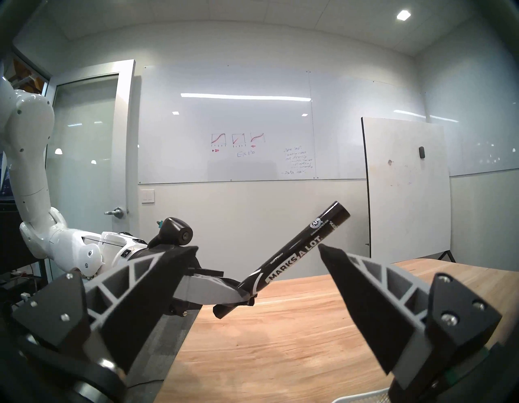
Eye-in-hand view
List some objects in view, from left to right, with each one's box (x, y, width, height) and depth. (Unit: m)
glass door: [45, 60, 90, 174], 1.705 m
wall-mounted whiteboard: [138, 65, 178, 119], 1.885 m
white light switch: [140, 189, 15, 14], 1.797 m
wall-mounted whiteboard: [310, 71, 116, 108], 2.101 m
wall-mounted whiteboard: [363, 117, 88, 146], 1.863 m

